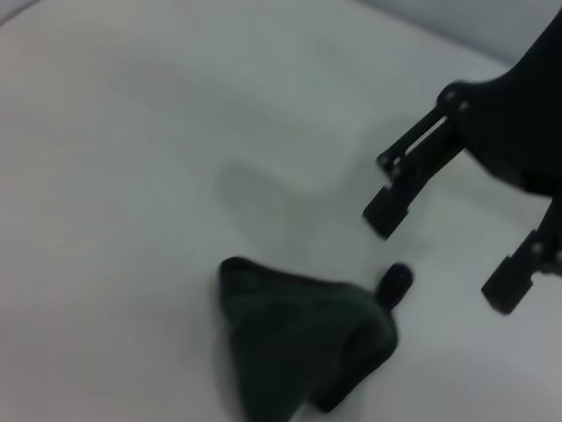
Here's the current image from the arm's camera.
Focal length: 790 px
Let me know the depth of the point at (87, 325).
[A] 413 mm
[B] 686 mm
[C] 1896 mm
[D] 1140 mm
A
Say the depth of the point at (415, 401).
[A] 441 mm
[B] 825 mm
[C] 236 mm
A
What's the z-distance of the point at (134, 384) from the camera?
[A] 2996 mm
[B] 393 mm
[C] 1523 mm
[D] 774 mm
B
Compared to the point at (116, 301), how much farther from the lens is the point at (305, 135)?
[A] 182 mm
[B] 45 mm
[C] 23 mm
[D] 91 mm
A
what is distance of the point at (426, 320) to the camera
[A] 300 mm
[B] 495 mm
B
i need the depth for the point at (168, 282)
[A] 225 mm
[B] 453 mm
B
